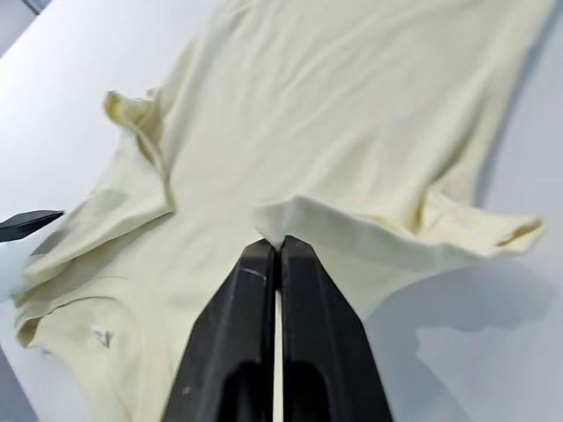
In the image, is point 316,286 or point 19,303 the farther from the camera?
point 19,303

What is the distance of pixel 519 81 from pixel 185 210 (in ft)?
0.809

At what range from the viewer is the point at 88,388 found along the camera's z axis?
7.29 inches

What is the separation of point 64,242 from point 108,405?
0.138 meters

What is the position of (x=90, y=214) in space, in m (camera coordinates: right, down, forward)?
(-0.167, -0.010, 0.235)

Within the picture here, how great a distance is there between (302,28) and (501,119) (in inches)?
7.64

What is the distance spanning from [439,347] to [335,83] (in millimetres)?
198

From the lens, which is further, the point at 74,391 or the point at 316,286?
the point at 74,391

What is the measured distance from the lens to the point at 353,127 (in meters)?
0.191

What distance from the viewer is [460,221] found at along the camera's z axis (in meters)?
0.132

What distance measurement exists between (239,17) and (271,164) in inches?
8.31

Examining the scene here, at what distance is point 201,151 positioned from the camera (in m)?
0.242

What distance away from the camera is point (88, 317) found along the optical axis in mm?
209

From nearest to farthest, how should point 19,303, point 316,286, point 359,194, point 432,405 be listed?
point 316,286 < point 432,405 < point 359,194 < point 19,303

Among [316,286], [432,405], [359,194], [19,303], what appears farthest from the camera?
[19,303]

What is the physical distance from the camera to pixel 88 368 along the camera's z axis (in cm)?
19.1

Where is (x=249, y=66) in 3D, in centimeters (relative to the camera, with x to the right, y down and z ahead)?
(-3.1, -15.9, 26.7)

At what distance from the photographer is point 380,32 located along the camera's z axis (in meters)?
0.219

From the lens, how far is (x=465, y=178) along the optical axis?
147 millimetres

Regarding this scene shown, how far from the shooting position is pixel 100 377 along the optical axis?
185mm

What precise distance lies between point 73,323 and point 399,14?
14.41 inches

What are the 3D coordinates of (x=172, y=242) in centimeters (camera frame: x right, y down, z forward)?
(-8.5, 1.3, 21.1)

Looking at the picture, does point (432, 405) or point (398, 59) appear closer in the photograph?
point (432, 405)
